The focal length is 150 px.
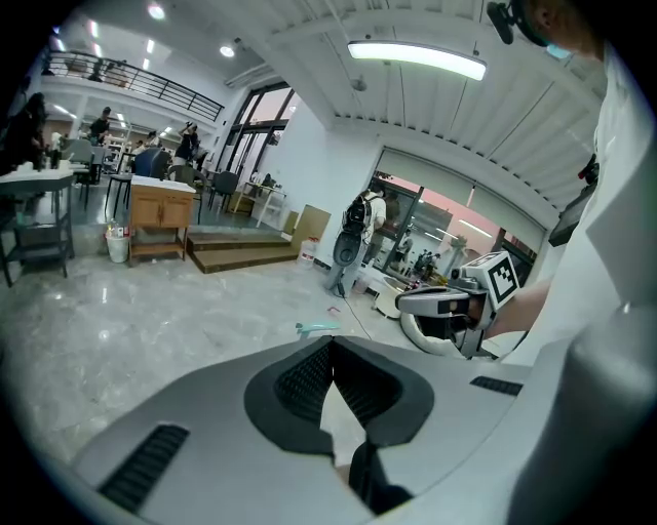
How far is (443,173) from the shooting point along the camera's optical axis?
212.3cm

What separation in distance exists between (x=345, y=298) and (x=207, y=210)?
9.809 ft

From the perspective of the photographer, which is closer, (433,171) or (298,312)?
(298,312)

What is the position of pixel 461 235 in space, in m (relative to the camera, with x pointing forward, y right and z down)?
(2.218, 2.283, -0.477)

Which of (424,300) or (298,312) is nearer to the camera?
(424,300)

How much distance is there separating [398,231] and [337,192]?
4.510 ft

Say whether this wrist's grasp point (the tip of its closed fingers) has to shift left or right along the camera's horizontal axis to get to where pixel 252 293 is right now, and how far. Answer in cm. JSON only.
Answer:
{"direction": "left", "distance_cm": 79.9}

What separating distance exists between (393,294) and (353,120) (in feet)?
10.722

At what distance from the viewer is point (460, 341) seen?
0.591 ft

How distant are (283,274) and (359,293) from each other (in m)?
1.265

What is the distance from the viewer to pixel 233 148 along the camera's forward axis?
4704 millimetres

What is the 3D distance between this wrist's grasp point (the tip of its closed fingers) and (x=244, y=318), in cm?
130.8

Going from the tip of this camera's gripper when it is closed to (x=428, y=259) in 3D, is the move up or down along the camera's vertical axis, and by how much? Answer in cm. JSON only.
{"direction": "up", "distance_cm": 10.1}

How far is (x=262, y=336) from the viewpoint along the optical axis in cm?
105.1

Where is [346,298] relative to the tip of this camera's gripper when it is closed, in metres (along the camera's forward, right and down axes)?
(2.070, 0.223, 0.468)

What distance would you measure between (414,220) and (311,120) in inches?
130.10

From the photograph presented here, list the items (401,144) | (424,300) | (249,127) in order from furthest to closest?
(249,127) > (401,144) > (424,300)

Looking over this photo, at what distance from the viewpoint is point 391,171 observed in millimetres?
2514

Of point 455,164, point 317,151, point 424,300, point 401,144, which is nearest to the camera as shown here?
point 424,300

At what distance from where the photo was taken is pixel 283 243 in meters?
2.911

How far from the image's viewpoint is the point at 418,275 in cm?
258.2

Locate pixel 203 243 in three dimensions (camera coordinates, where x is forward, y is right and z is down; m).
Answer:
(1.528, -1.488, -0.225)

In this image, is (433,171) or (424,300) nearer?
(424,300)

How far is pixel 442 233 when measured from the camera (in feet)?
7.749

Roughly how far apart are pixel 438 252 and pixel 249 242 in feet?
10.258

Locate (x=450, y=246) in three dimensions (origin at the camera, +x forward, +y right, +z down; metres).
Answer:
(2.323, 2.097, -0.281)

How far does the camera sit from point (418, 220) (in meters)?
2.522
